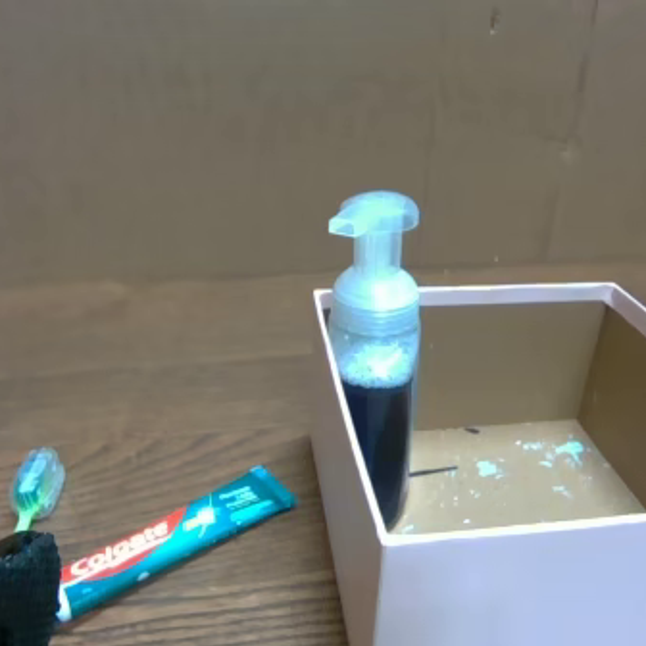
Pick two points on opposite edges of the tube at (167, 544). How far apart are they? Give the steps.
True span ≈ 2.3 cm
Endpoints: (155, 521), (177, 564)
Span in the image = sqrt((177 - 155)^2 + (564 - 521)^2) = 48 px
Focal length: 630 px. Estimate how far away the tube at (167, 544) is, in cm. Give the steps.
Depth = focal length * true span / span in the image = 630 * 2.3 / 48 = 30.2 cm
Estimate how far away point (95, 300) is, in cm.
55.3
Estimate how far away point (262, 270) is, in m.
0.618
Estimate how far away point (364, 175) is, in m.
0.592
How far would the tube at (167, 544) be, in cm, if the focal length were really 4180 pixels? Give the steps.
Depth = focal length * true span / span in the image = 4180 * 2.3 / 48 = 200.3 cm
